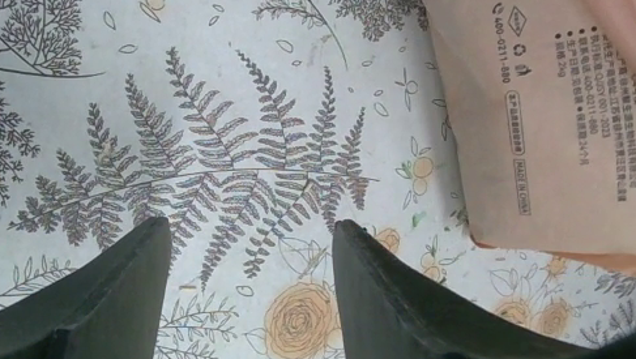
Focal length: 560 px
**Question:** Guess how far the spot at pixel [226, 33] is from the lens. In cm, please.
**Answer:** 22.4 cm

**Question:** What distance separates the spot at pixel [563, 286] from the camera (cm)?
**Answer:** 37.2 cm

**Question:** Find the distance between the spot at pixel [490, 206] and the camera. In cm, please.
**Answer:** 27.5 cm

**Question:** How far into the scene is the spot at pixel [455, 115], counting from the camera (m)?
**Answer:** 0.261 m

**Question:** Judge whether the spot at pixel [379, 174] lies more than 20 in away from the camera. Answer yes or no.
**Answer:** no

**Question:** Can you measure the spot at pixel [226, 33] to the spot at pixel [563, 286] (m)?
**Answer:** 0.273 m

